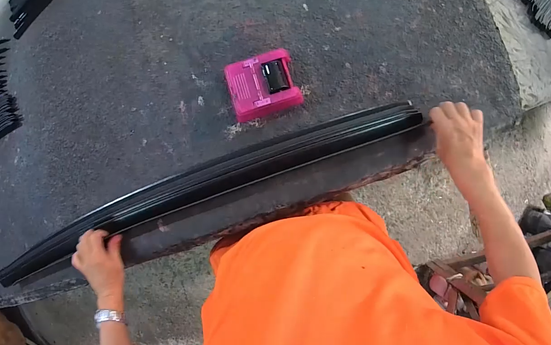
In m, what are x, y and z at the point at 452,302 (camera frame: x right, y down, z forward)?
(0.796, 0.606, 0.997)

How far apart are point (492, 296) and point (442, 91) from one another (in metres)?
0.38

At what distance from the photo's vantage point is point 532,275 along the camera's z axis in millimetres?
256

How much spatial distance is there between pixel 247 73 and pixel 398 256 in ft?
1.23

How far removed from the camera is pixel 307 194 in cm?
47.3

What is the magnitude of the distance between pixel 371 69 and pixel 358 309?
1.287 ft

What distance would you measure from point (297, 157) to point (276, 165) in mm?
37

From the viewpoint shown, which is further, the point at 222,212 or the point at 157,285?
the point at 157,285

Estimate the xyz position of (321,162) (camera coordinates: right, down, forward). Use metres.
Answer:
(0.077, -0.017, 0.469)

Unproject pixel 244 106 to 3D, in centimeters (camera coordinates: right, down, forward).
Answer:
(-5.0, -10.5, 43.5)

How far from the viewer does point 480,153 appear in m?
0.35

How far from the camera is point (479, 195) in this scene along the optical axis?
1.116 feet

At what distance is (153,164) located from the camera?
474 mm

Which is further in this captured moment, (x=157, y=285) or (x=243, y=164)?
(x=157, y=285)

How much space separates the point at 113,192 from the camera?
476mm

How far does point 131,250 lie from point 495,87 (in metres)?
0.83

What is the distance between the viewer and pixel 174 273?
1325 millimetres

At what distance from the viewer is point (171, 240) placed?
484mm

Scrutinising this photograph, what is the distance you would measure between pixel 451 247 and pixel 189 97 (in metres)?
1.54

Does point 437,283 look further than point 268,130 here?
Yes

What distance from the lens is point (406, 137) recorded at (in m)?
0.46
